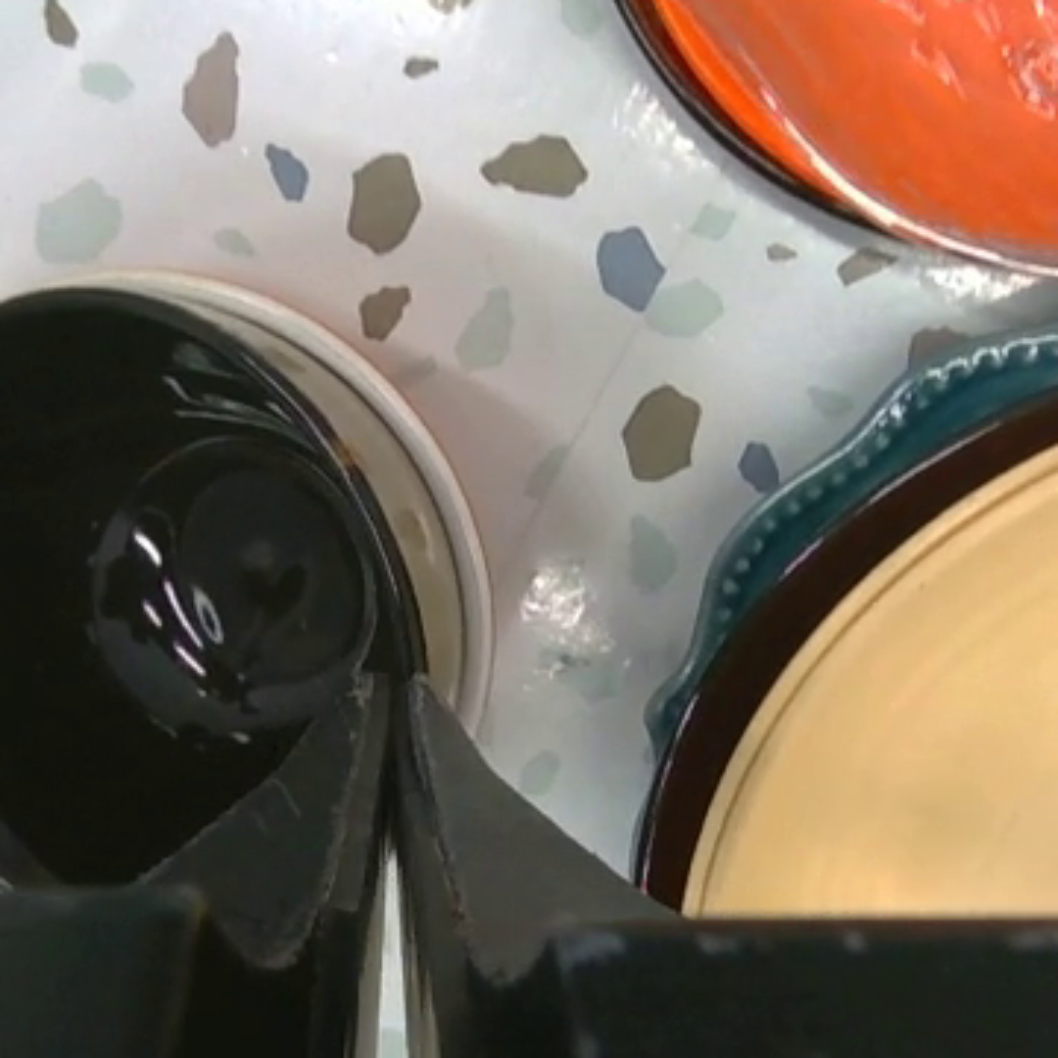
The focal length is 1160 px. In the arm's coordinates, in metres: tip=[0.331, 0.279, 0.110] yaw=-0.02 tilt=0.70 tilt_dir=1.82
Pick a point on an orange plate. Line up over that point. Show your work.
Orange plate: at (1030, 51)
Going straight down, the gripper lands at: (459, 598)
Error right in the image ≈ 0.087 m
Error up in the image ≈ 0.090 m
Image right, in the arm's axes = (cos(yaw), sin(yaw)) = (cos(-0.02), sin(-0.02)) = (1.000, -0.020)
Image up, in the arm's axes = (-sin(yaw), cos(yaw)) = (0.020, 1.000)
Move = error right × image right + error up × image up = 0.087 × (1.000, -0.020) + 0.090 × (0.020, 1.000) = (0.089, 0.088) m
Target = tip + move = (0.331, 0.279) + (0.089, 0.088) = (0.420, 0.367) m
Length of the move = √(0.089² + 0.088²) = 0.125 m
Lined up before moving (within 0.02 m)? 0.125 ≥ 0.02, so no
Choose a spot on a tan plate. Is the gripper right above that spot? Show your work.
Tan plate: at (1050, 712)
Going straight down, the gripper lands at: (459, 598)
Error right in the image ≈ 0.095 m
Error up in the image ≈ -0.012 m
Image right, in the arm's axes = (cos(yaw), sin(yaw)) = (cos(-0.02), sin(-0.02)) = (1.000, -0.020)
Image up, in the arm's axes = (-sin(yaw), cos(yaw)) = (0.020, 1.000)
Move = error right × image right + error up × image up = 0.095 × (1.000, -0.020) + (-0.012) × (0.020, 1.000) = (0.095, -0.014) m
Target = tip + move = (0.331, 0.279) + (0.095, -0.014) = (0.426, 0.265) m
Length of the move = √(0.095² + (-0.014)²) = 0.096 m
Lined up (within 0.02 m)? 0.096 ≥ 0.02, so no
